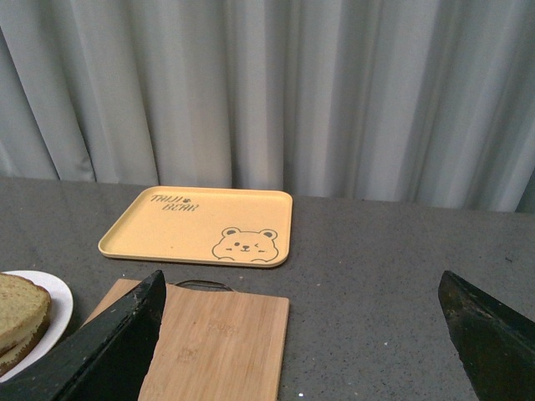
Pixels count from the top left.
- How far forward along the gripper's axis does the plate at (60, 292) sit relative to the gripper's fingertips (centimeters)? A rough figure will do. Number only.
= 24
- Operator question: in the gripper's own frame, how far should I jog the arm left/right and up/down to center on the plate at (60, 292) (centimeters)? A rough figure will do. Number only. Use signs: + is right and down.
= -28, 25
